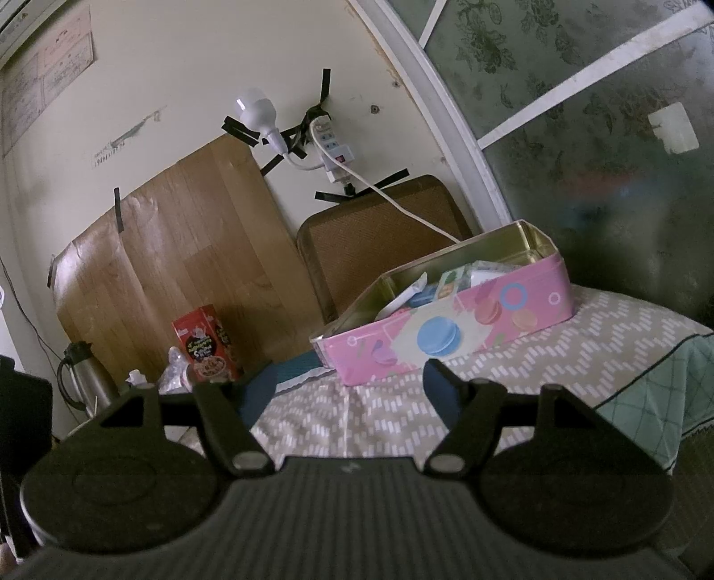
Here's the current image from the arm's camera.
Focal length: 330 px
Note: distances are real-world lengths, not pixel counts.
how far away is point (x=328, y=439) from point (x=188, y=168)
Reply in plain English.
Point (x=328, y=439) lies at a distance from point (x=188, y=168) of about 65 cm.
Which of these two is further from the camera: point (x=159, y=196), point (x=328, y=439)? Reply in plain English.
Comparing point (x=159, y=196) with point (x=328, y=439), the object at greater depth is point (x=159, y=196).
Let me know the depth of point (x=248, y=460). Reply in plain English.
The estimated depth of point (x=248, y=460) from the camera is 6 cm.
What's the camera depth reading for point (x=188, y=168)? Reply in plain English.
The camera is separated from point (x=188, y=168) by 63 cm.
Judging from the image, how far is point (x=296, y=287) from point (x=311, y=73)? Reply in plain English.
The actual distance between point (x=296, y=287) and point (x=311, y=73) is close to 52 cm.
